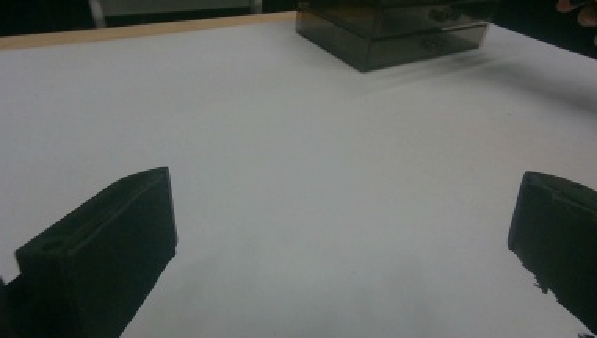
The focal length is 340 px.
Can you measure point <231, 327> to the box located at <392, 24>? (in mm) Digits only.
325

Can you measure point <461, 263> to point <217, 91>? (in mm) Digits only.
236

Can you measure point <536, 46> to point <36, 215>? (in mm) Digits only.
641

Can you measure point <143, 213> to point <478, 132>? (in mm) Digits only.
297

